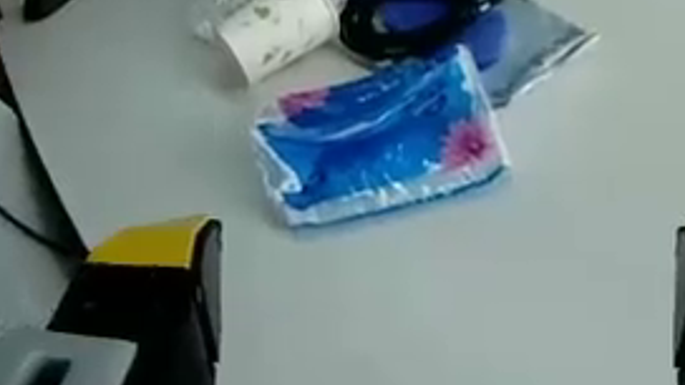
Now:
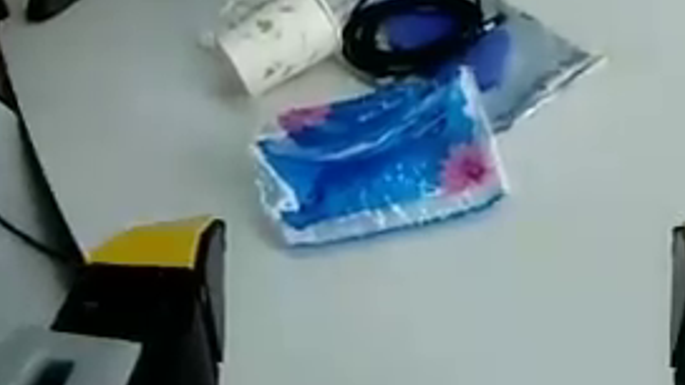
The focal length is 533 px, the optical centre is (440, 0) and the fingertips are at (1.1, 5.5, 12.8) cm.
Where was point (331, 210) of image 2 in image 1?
[333, 190]
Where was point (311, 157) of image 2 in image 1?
[311, 138]
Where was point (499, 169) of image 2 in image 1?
[500, 144]
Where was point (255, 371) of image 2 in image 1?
[259, 350]
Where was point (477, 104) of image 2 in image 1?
[475, 80]
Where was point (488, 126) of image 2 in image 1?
[487, 102]
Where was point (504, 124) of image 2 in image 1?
[503, 100]
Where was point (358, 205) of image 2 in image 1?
[360, 184]
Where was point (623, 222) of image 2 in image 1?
[624, 196]
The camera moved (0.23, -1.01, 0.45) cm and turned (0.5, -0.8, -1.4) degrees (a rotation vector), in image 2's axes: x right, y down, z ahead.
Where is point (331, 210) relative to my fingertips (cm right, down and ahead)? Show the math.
Match in image 1: (333, 190)
Lens distortion: too large to triangulate
Depth by eye ≈ 27.8 cm
Right of the camera ≈ -6.1 cm
Down from the camera ≈ 11.8 cm
Offset = (right, down, depth) - fingertips = (-6.1, 11.8, 27.8) - (1.1, 5.5, 12.8) = (-7.2, 6.3, 15.0) cm
Between the fingers? no
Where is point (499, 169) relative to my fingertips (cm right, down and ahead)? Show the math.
Match in image 1: (500, 144)
Lens distortion: too large to triangulate
Depth by eye ≈ 29.2 cm
Right of the camera ≈ 3.4 cm
Down from the camera ≈ 9.7 cm
Offset = (right, down, depth) - fingertips = (3.4, 9.7, 29.2) - (1.1, 5.5, 12.8) = (2.3, 4.2, 16.4) cm
Between the fingers? no
